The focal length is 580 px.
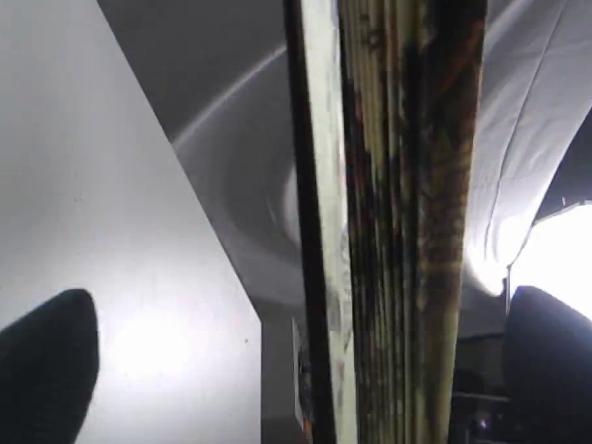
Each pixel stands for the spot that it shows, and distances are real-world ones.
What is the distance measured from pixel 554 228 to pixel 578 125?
109.0cm

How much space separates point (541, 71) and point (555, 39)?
0.398 ft

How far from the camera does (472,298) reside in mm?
2902

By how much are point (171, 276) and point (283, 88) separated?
3.418 feet

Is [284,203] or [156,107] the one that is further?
[284,203]

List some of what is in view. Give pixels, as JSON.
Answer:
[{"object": "folded pleats", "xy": [407, 183]}]

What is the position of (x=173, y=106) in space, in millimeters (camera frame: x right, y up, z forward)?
(-306, 286, 1443)

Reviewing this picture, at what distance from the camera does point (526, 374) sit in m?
0.110

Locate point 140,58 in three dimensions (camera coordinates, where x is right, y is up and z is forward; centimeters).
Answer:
(-35.0, 36.8, 129.8)

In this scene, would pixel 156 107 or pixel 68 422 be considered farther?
pixel 156 107

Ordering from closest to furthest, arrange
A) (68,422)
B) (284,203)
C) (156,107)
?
(68,422) → (156,107) → (284,203)

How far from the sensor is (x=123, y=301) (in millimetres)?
391

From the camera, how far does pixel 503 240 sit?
2522mm

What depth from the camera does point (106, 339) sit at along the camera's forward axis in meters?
0.360

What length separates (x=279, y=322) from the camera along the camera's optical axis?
250.4 cm

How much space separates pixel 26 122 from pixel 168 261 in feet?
0.702

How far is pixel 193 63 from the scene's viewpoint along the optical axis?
4.382ft

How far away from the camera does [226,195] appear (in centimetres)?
185.0
